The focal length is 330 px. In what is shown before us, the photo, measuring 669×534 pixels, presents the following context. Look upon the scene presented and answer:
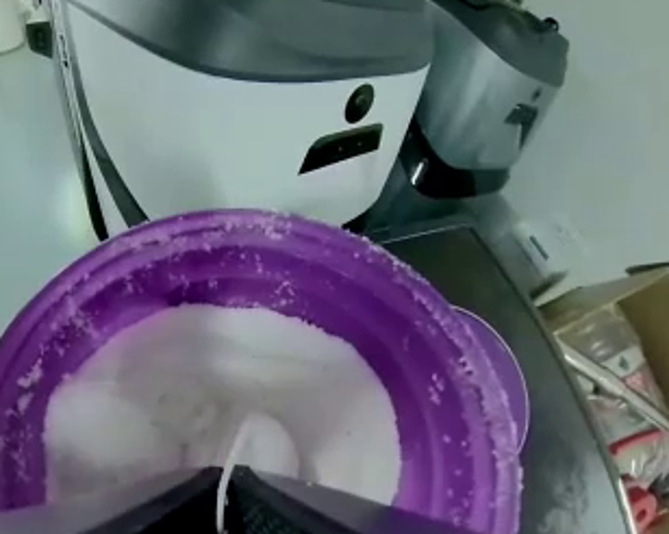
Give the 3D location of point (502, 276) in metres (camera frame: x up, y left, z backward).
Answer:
(-0.009, -0.214, -0.422)

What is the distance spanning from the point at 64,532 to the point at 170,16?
383 millimetres

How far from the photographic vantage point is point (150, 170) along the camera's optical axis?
37.7 cm

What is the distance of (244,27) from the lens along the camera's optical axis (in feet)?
0.909

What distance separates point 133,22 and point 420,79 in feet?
1.331

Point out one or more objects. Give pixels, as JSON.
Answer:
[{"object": "bowl", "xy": [442, 391]}]

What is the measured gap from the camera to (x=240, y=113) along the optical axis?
331mm

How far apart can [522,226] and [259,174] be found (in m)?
0.751

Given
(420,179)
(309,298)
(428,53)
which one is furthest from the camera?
(420,179)

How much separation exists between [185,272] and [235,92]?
26.4cm

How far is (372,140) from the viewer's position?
19.87 inches

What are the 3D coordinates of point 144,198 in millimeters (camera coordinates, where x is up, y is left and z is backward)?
(106, 264, -414)

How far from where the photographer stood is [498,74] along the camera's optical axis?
2.378ft

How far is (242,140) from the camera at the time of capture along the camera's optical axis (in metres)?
0.355

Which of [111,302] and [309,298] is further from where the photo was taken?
[309,298]

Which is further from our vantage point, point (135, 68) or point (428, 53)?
point (428, 53)

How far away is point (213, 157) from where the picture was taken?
1.173 feet

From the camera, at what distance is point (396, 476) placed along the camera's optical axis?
0.477 feet
